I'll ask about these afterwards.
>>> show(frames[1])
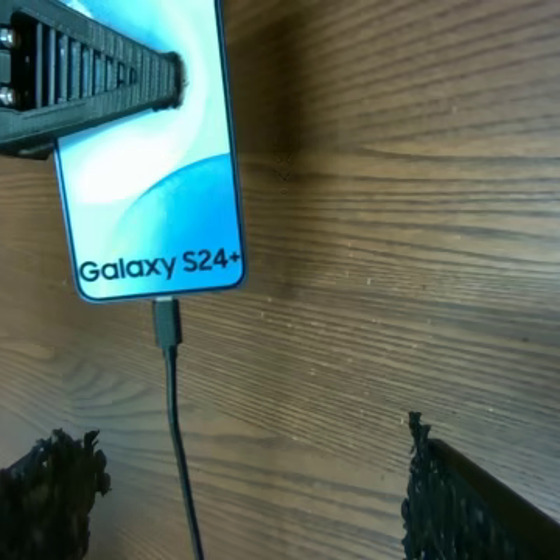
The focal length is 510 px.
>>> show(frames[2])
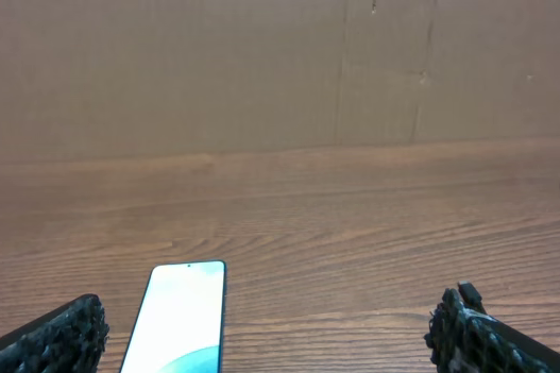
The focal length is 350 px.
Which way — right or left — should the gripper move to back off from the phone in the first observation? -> right
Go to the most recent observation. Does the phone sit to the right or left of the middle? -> left
